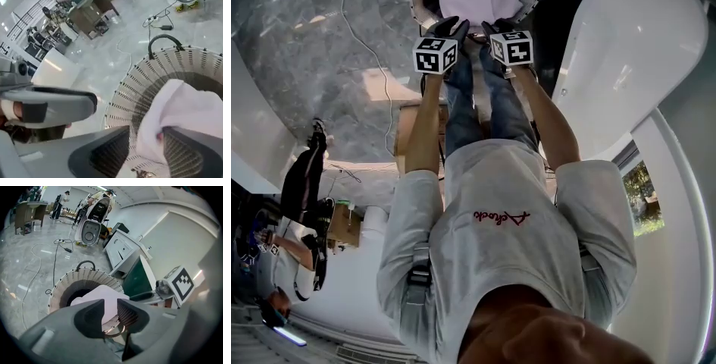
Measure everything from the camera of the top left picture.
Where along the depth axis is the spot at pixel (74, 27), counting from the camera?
Maybe 3.813 m.
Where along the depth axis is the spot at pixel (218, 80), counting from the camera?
Maybe 0.218 m.
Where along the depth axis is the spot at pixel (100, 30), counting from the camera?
Maybe 2.048 m.
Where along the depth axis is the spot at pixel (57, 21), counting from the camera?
Maybe 3.261 m.
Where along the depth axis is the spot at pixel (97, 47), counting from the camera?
Maybe 1.852 m.
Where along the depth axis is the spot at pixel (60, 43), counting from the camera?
Maybe 4.258 m.
